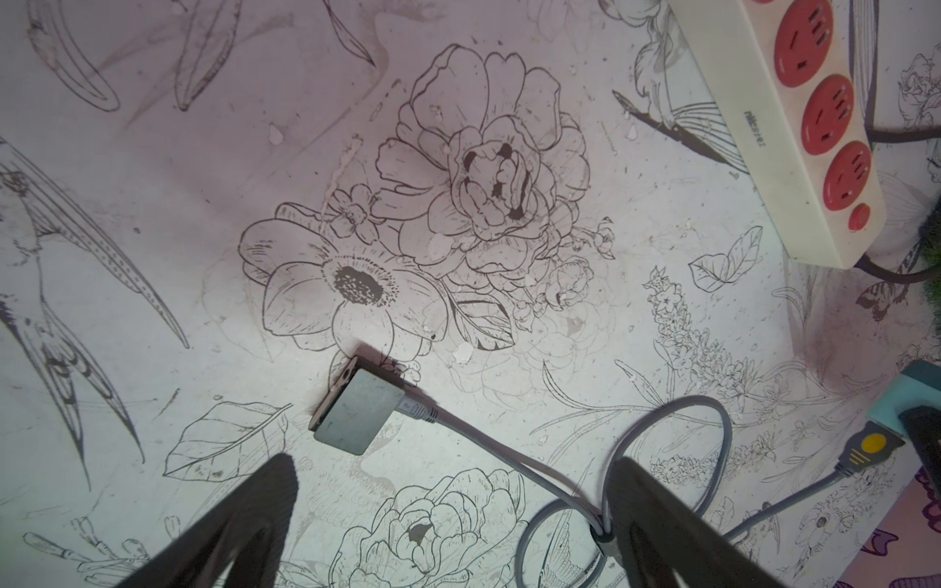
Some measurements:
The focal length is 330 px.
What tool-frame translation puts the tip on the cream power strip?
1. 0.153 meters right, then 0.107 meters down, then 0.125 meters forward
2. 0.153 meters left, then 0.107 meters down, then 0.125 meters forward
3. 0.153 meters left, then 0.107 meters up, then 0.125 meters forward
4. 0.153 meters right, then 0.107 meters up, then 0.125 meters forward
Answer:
4
